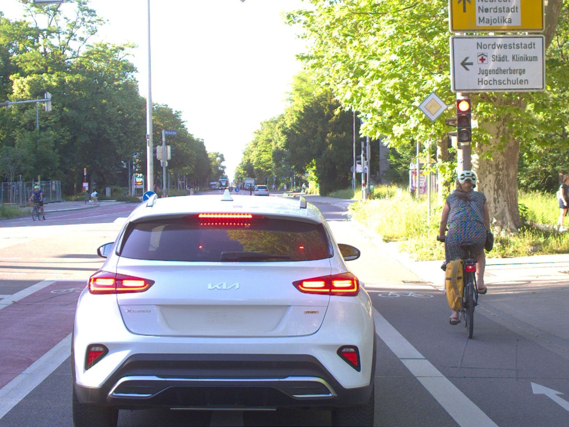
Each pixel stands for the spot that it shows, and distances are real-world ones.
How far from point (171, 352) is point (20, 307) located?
9.28 m

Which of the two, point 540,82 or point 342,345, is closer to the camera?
point 342,345

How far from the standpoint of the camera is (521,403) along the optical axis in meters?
9.06

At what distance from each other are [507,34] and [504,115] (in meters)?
3.50

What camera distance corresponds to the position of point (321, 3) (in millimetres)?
27767

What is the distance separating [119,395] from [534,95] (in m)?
20.8

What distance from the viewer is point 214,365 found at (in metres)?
6.70

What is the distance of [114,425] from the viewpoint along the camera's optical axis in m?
7.17

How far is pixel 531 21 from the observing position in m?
22.9

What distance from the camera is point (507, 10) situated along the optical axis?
898 inches

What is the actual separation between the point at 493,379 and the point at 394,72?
15.3m

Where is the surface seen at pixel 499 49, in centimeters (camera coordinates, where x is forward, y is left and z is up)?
(2281, -403, 303)

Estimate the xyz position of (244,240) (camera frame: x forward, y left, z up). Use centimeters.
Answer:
(693, 23, -15)

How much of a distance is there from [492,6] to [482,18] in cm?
29

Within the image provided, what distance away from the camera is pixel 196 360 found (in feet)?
21.9

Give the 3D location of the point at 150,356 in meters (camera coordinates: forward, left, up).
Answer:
(6.75, 0.74, -0.78)

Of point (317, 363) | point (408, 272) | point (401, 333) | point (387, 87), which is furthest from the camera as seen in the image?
point (387, 87)

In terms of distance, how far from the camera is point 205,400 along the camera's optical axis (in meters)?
6.68

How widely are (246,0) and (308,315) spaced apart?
55.1 feet

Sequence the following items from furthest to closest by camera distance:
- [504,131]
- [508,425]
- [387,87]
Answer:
1. [504,131]
2. [387,87]
3. [508,425]

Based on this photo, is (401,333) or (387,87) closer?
(401,333)

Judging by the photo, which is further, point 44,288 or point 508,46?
point 508,46

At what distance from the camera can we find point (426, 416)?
8.44 metres
